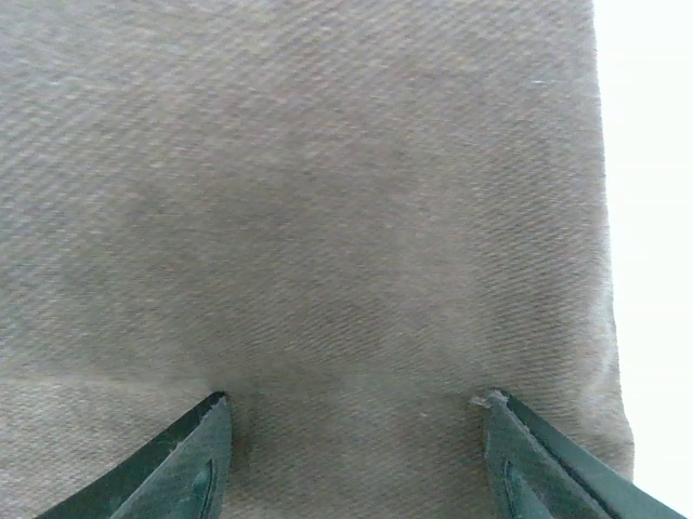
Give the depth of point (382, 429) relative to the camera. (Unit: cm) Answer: Maybe 9.4 cm.
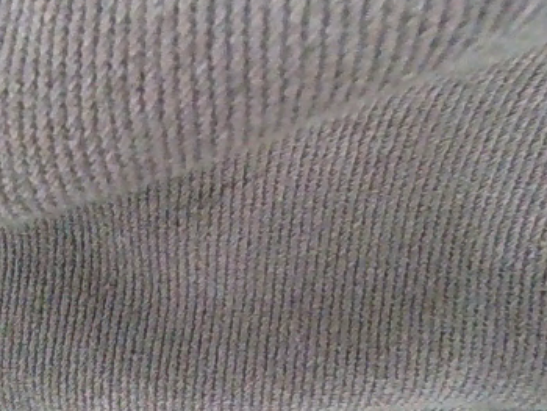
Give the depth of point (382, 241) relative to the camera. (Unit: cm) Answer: Maybe 8.4 cm.
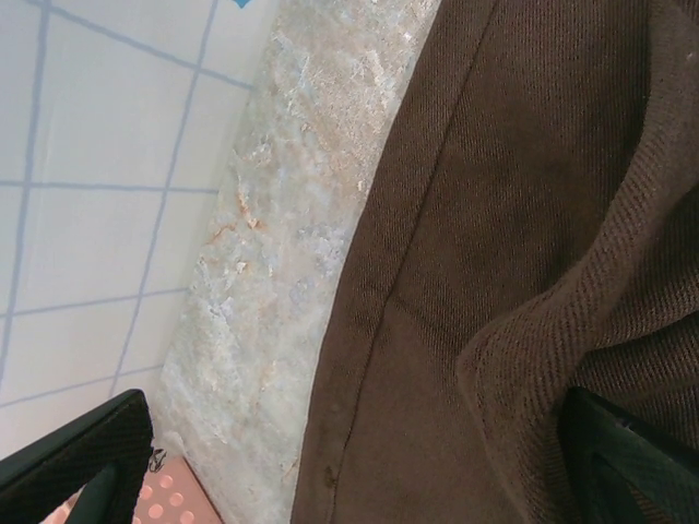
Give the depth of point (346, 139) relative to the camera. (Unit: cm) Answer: Maybe 21.7 cm.
